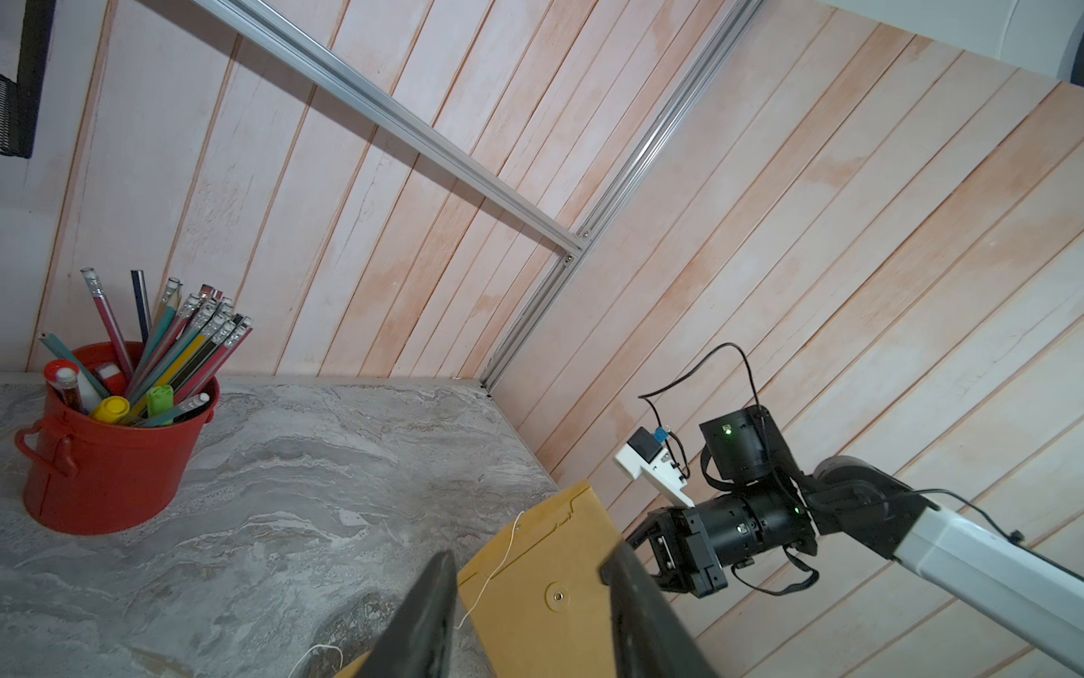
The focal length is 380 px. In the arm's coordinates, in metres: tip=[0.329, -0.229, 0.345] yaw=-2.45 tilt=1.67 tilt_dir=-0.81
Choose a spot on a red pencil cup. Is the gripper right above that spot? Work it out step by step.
Red pencil cup: pixel (103, 478)
Spot straight below the gripper: below the picture
Error right in the picture ≈ -0.210 m
Error up in the picture ≈ 0.158 m
Picture right, in the arm's axes = (cos(yaw), sin(yaw)) = (cos(-2.45), sin(-2.45)) = (-0.770, -0.638)
Picture up, in the arm's axes = (-sin(yaw), cos(yaw)) = (0.638, -0.770)
Move = error right × picture right + error up × picture up = -0.210 × (-0.770, -0.638) + 0.158 × (0.638, -0.770) = (0.263, 0.012) m
New position = tip + move = (0.329, -0.229) + (0.263, 0.012) = (0.592, -0.217) m
Length of the move = √(0.263² + 0.012²) = 0.263 m
Lined up (within 0.02 m)? 0.263 ≥ 0.02, so no
